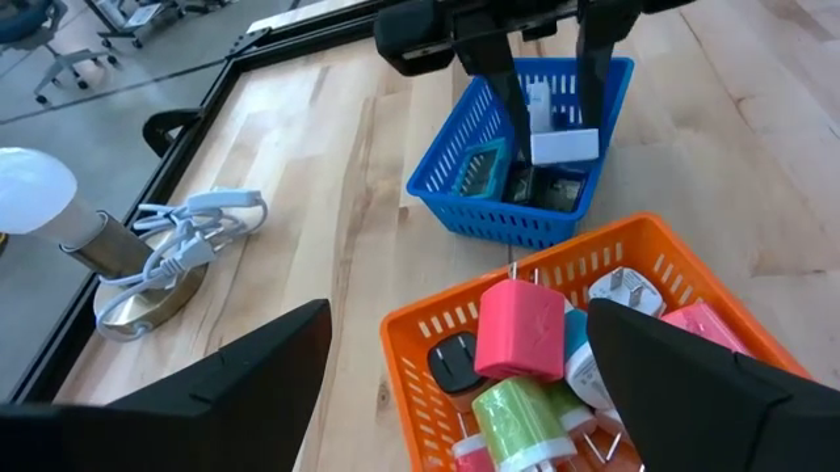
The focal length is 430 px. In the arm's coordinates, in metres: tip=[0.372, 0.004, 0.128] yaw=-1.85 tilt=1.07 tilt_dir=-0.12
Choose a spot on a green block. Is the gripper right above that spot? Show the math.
Green block: at (517, 420)
Spot straight below the gripper: (505, 411)
Gap right in the image ≈ 0.004 m
Gap up in the image ≈ -0.004 m
Image right, in the arm's axes = (cos(yaw), sin(yaw)) = (cos(-1.85), sin(-1.85)) = (-0.276, -0.961)
Image up, in the arm's axes = (-sin(yaw), cos(yaw)) = (0.961, -0.276)
Move = gap right × image right + gap up × image up = 0.004 × (-0.276, -0.961) + (-0.004) × (0.961, -0.276) = (-0.005, -0.003) m
Target = tip + move = (0.372, 0.004) + (-0.005, -0.003) = (0.367, 0.001) m
Length of the move = √((-0.005)² + (-0.003)²) = 0.006 m
Lined up (within 0.02 m)? 0.006 < 0.02, so yes
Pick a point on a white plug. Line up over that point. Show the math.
White plug: at (624, 291)
Spot straight below the gripper: (505, 411)
Gap right in the image ≈ 0.062 m
Gap up in the image ≈ 0.059 m
Image right, in the arm's axes = (cos(yaw), sin(yaw)) = (cos(-1.85), sin(-1.85)) = (-0.276, -0.961)
Image up, in the arm's axes = (-sin(yaw), cos(yaw)) = (0.961, -0.276)
Move = gap right × image right + gap up × image up = 0.062 × (-0.276, -0.961) + 0.059 × (0.961, -0.276) = (0.040, -0.076) m
Target = tip + move = (0.372, 0.004) + (0.040, -0.076) = (0.412, -0.072) m
Length of the move = √(0.040² + (-0.076)²) = 0.086 m
Lined up before the move (within 0.02 m)? 0.086 ≥ 0.02, so no
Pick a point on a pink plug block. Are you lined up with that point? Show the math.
Pink plug block: at (517, 327)
Spot straight below the gripper: (505, 411)
Gap right in the image ≈ 0.010 m
Gap up in the image ≈ 0.031 m
Image right, in the arm's axes = (cos(yaw), sin(yaw)) = (cos(-1.85), sin(-1.85)) = (-0.276, -0.961)
Image up, in the arm's axes = (-sin(yaw), cos(yaw)) = (0.961, -0.276)
Move = gap right × image right + gap up × image up = 0.010 × (-0.276, -0.961) + 0.031 × (0.961, -0.276) = (0.027, -0.018) m
Target = tip + move = (0.372, 0.004) + (0.027, -0.018) = (0.399, -0.014) m
Length of the move = √(0.027² + (-0.018)²) = 0.032 m
Lined up (within 0.02 m)? 0.032 ≥ 0.02, so no
